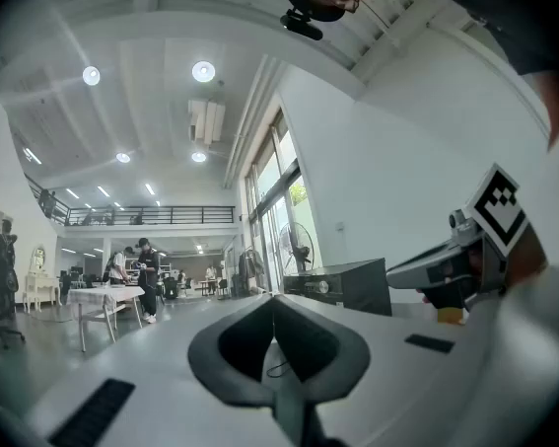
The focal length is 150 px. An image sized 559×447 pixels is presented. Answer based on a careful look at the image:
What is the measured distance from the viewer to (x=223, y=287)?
5.22 m

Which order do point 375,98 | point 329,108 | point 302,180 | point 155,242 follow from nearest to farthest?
1. point 375,98
2. point 329,108
3. point 302,180
4. point 155,242

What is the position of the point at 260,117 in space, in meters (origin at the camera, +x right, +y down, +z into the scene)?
(-0.510, -3.025, 3.669)

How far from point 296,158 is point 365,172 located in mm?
1729

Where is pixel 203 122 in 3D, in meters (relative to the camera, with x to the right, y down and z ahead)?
(-2.408, -3.234, 3.845)

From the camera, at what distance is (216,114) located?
3.70 meters

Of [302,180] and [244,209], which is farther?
[244,209]

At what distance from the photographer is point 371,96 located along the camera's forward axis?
43.79 inches

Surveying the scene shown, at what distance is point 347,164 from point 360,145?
0.24m

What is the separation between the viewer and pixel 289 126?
252.9 centimetres

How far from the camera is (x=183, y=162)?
17.484 feet

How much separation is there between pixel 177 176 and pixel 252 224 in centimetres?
374.7

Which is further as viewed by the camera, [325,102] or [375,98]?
[325,102]

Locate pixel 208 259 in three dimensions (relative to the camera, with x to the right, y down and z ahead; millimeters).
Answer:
(-2943, 1501, 5717)

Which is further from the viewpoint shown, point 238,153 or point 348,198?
point 238,153

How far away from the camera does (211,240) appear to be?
5.86 m

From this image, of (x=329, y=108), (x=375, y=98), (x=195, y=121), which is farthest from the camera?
(x=195, y=121)

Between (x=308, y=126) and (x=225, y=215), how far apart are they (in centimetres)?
510.9

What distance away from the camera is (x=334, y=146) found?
164.6cm

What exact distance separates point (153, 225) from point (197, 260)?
2226 millimetres

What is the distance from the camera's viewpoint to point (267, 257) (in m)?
4.27

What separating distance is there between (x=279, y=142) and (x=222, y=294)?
5.48 meters

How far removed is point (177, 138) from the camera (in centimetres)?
425.1
